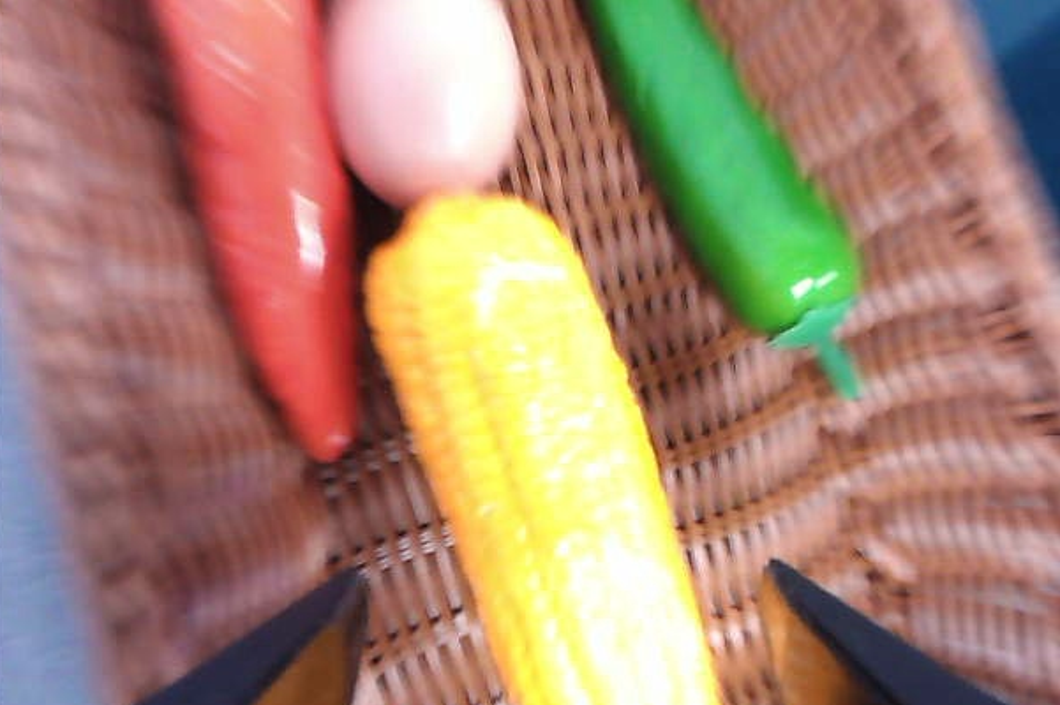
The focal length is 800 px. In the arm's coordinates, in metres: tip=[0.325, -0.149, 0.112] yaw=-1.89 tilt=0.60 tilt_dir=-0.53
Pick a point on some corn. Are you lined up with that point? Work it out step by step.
Corn: at (545, 519)
Where the gripper would land if lowered vertically: (550, 584)
Gap right in the image ≈ -0.001 m
Gap up in the image ≈ 0.012 m
Image right, in the arm's axes = (cos(yaw), sin(yaw)) = (cos(-1.89), sin(-1.89)) = (-0.314, -0.949)
Image up, in the arm's axes = (-sin(yaw), cos(yaw)) = (0.949, -0.314)
Move = gap right × image right + gap up × image up = -0.001 × (-0.314, -0.949) + 0.012 × (0.949, -0.314) = (0.012, -0.003) m
Goal = tip + move = (0.325, -0.149) + (0.012, -0.003) = (0.337, -0.152) m
Length of the move = √(0.012² + (-0.003)²) = 0.012 m
Lined up (within 0.02 m)? 0.012 < 0.02, so yes
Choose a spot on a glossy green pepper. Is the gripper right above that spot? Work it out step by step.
Glossy green pepper: at (722, 155)
Where the gripper would land if lowered vertically: (550, 584)
Gap right in the image ≈ 0.042 m
Gap up in the image ≈ 0.099 m
Image right, in the arm's axes = (cos(yaw), sin(yaw)) = (cos(-1.89), sin(-1.89)) = (-0.314, -0.949)
Image up, in the arm's axes = (-sin(yaw), cos(yaw)) = (0.949, -0.314)
Move = gap right × image right + gap up × image up = 0.042 × (-0.314, -0.949) + 0.099 × (0.949, -0.314) = (0.081, -0.071) m
Goal = tip + move = (0.325, -0.149) + (0.081, -0.071) = (0.406, -0.220) m
Length of the move = √(0.081² + (-0.071)²) = 0.108 m
Lined up (within 0.02 m)? 0.108 ≥ 0.02, so no
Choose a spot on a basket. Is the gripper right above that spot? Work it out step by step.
Basket: at (905, 499)
Where the gripper would land if lowered vertically: (550, 584)
Gap right in the image ≈ 0.093 m
Gap up in the image ≈ 0.020 m
Image right, in the arm's axes = (cos(yaw), sin(yaw)) = (cos(-1.89), sin(-1.89)) = (-0.314, -0.949)
Image up, in the arm's axes = (-sin(yaw), cos(yaw)) = (0.949, -0.314)
Move = gap right × image right + gap up × image up = 0.093 × (-0.314, -0.949) + 0.020 × (0.949, -0.314) = (-0.010, -0.095) m
Goal = tip + move = (0.325, -0.149) + (-0.010, -0.095) = (0.315, -0.244) m
Length of the move = √((-0.010)² + (-0.095)²) = 0.096 m
Lined up (within 0.02 m)? 0.096 ≥ 0.02, so no
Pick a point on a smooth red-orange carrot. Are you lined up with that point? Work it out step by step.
Smooth red-orange carrot: at (265, 200)
Where the gripper would land if lowered vertically: (550, 584)
Gap right in the image ≈ -0.059 m
Gap up in the image ≈ 0.080 m
Image right, in the arm's axes = (cos(yaw), sin(yaw)) = (cos(-1.89), sin(-1.89)) = (-0.314, -0.949)
Image up, in the arm's axes = (-sin(yaw), cos(yaw)) = (0.949, -0.314)
Move = gap right × image right + gap up × image up = -0.059 × (-0.314, -0.949) + 0.080 × (0.949, -0.314) = (0.094, 0.031) m
Goal = tip + move = (0.325, -0.149) + (0.094, 0.031) = (0.419, -0.118) m
Length of the move = √(0.094² + 0.031²) = 0.099 m
Lined up (within 0.02 m)? 0.099 ≥ 0.02, so no
